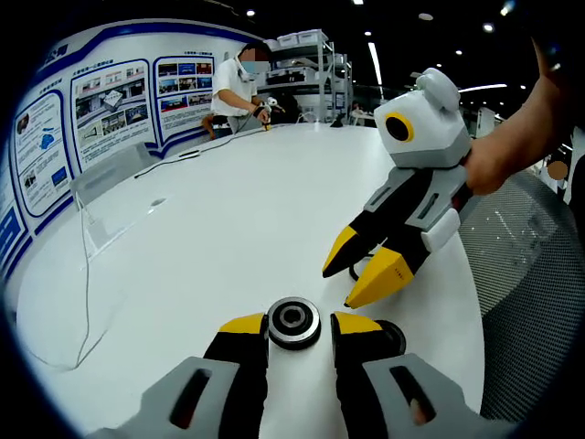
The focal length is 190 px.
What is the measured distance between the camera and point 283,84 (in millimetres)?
1929

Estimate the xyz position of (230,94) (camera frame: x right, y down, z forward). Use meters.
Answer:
(-0.455, -0.887, 1.048)

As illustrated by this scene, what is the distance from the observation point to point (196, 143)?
2.130m

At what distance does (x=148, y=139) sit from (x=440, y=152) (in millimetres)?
2353

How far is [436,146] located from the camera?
0.105 m

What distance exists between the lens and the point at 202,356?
12.1cm

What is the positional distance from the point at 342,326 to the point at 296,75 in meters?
2.638

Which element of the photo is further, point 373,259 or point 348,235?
point 348,235

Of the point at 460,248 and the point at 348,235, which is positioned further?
the point at 460,248

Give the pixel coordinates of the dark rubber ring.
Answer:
(293, 302)

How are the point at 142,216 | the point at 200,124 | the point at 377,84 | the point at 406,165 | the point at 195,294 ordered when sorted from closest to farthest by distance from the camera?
the point at 406,165, the point at 195,294, the point at 142,216, the point at 200,124, the point at 377,84

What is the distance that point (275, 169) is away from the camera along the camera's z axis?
478mm

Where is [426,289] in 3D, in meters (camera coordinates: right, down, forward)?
(0.137, 0.069, 0.165)

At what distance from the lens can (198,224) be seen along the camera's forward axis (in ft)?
0.934

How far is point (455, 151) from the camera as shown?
0.324 feet

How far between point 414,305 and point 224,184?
1.387 feet

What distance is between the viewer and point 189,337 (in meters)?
0.134

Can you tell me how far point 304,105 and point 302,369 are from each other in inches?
111.21
